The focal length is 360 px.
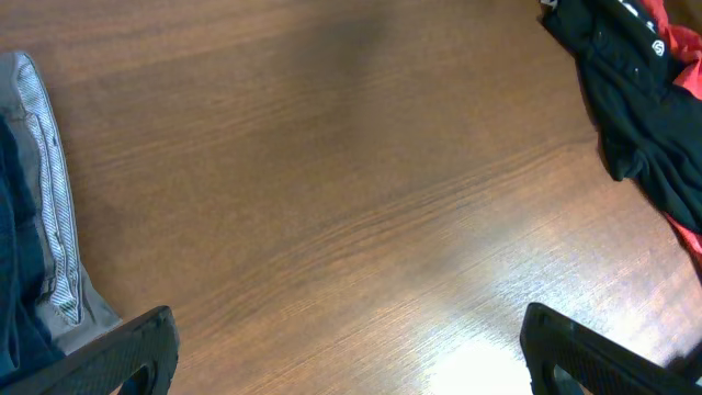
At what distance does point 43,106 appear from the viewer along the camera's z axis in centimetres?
31.4

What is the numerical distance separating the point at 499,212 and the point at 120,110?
437 millimetres

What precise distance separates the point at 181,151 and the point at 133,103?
68 millimetres

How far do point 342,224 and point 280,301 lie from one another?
101 millimetres

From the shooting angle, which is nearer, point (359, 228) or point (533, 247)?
point (359, 228)

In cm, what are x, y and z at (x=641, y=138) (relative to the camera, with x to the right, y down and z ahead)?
(42.3, -8.7, 51.6)

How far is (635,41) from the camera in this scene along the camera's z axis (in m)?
0.53

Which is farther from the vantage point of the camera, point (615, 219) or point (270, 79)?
point (615, 219)

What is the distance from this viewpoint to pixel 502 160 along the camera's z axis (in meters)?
0.47

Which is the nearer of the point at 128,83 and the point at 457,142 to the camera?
the point at 128,83

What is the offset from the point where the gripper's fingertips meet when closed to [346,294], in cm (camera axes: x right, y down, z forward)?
(-0.6, 6.6, 27.1)

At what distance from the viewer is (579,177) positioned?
498 millimetres

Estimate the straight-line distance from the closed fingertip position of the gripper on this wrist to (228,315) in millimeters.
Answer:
273

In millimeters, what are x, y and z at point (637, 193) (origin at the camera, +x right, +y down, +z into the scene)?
(424, -6, 523)

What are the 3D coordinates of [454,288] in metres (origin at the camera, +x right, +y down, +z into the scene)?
(0.116, 0.102, 0.402)

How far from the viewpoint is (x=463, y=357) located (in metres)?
0.39

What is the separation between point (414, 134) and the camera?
0.44m

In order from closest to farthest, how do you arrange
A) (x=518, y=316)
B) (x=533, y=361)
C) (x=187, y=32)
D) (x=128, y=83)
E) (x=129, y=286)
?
(x=533, y=361)
(x=129, y=286)
(x=128, y=83)
(x=187, y=32)
(x=518, y=316)

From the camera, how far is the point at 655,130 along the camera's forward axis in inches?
20.63

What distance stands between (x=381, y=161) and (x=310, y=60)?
0.15m

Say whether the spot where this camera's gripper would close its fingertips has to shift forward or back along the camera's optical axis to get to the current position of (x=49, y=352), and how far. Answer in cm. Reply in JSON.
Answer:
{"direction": "forward", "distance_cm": 15.4}

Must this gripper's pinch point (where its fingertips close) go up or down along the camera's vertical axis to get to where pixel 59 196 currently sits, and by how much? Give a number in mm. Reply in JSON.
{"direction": "up", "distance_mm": 34}

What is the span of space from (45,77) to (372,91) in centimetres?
33.2

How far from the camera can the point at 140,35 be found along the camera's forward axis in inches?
14.58

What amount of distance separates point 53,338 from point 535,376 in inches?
12.44

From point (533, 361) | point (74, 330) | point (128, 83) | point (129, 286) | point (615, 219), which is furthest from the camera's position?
point (615, 219)

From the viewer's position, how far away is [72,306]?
0.27 m
